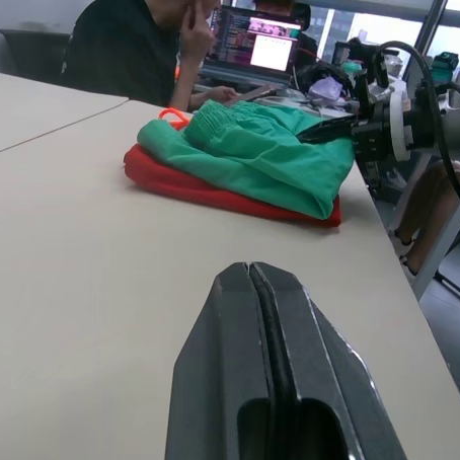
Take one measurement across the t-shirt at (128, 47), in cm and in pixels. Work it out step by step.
True span ≈ 25.4 cm
Opposite edges: (72, 36), (176, 58)
Span in the image = √((176 − 72)² + (58 − 36)²) = 106 px
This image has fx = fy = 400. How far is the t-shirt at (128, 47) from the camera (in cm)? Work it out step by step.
Distance from the camera = focal length × true span ÷ span in the image = 400 × 25.4 ÷ 106 = 95.8 cm
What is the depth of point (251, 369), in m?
0.061
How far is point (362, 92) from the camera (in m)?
0.397
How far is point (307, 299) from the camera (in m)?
0.075
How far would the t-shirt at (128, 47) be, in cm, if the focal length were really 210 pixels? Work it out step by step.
Distance from the camera = focal length × true span ÷ span in the image = 210 × 25.4 ÷ 106 = 50.3 cm
